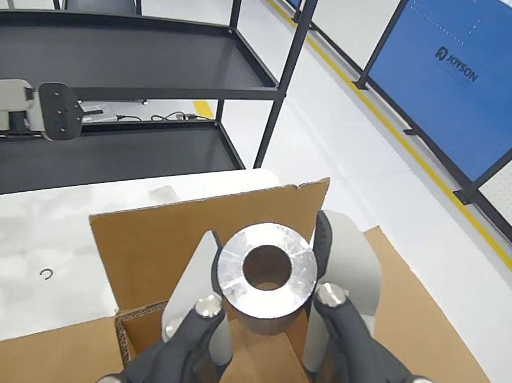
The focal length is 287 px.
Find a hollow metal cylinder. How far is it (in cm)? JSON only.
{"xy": [232, 273], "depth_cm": 10.5}
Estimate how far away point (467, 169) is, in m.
2.101
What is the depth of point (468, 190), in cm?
209.6
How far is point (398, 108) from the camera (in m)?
2.442
